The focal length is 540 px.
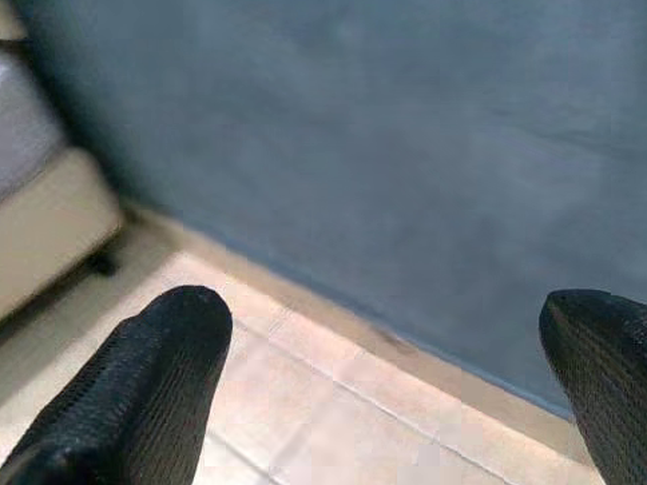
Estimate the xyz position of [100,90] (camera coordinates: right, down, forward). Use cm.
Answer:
(-33.9, -23.2, 85.8)

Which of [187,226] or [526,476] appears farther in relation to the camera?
[187,226]

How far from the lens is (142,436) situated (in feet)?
0.21

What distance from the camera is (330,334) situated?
3.087 ft

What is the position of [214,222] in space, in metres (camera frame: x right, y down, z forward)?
(-0.179, -0.032, 0.910)

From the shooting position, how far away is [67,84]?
895mm

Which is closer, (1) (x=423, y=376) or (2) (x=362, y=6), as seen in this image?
(2) (x=362, y=6)

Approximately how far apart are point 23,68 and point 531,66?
2.648 ft

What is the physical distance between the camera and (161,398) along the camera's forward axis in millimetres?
66

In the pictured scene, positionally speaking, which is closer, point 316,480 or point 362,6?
point 362,6

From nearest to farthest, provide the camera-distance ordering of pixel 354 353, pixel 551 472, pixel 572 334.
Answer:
pixel 572 334
pixel 551 472
pixel 354 353

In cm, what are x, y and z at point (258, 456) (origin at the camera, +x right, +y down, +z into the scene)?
(-10.0, 33.2, 83.2)

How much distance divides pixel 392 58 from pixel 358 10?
46 millimetres

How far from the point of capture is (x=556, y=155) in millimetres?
416

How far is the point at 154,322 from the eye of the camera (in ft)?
0.27

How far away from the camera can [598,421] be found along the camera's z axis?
77mm

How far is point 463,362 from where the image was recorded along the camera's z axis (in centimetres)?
77.3

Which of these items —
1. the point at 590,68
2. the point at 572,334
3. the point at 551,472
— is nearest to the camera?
the point at 572,334

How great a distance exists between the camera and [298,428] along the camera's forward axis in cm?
84.7

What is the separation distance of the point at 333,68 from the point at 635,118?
0.26 meters

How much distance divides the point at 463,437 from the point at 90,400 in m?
0.80

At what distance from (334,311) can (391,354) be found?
11.5 centimetres

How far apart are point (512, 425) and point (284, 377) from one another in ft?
1.22
